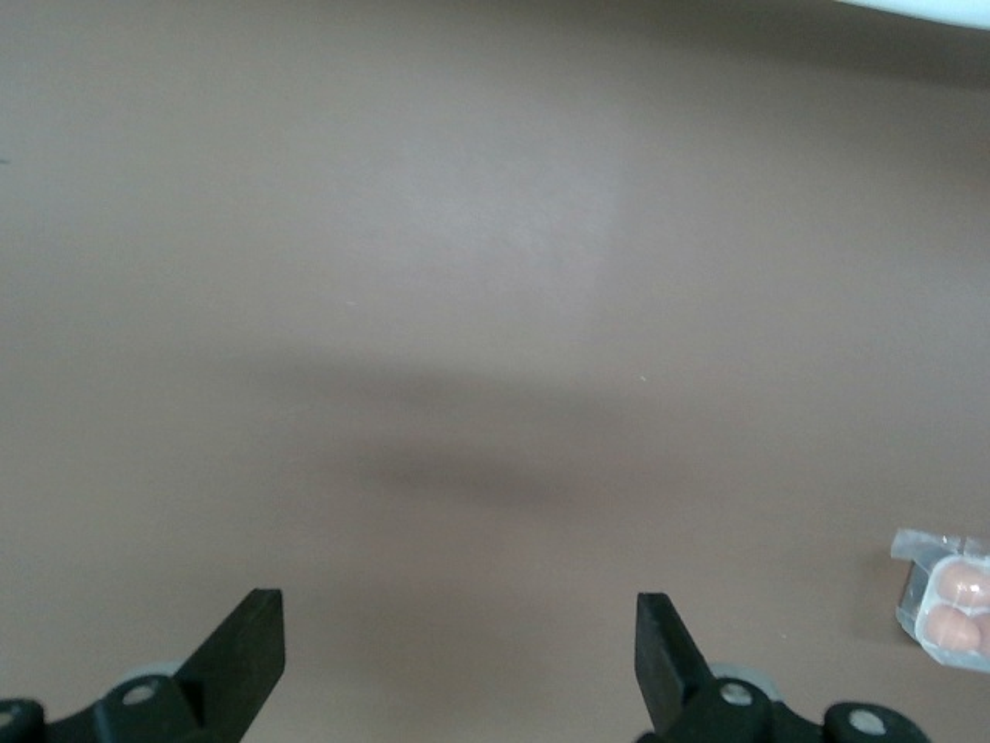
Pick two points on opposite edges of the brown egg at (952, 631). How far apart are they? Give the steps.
Real size ≈ 3.9 cm
Endpoints: (944, 649), (962, 613)
Size in pixels = √((962 - 944)² + (649 - 613)²) = 40 px
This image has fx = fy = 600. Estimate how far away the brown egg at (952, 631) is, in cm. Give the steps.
Distance = focal length × real size / size in pixels = 600 × 3.9 / 40 = 58.5 cm
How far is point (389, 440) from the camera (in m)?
0.562
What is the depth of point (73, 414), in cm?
54.8
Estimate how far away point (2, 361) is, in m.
0.538
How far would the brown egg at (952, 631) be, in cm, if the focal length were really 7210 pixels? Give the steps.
Distance = focal length × real size / size in pixels = 7210 × 3.9 / 40 = 703.0 cm
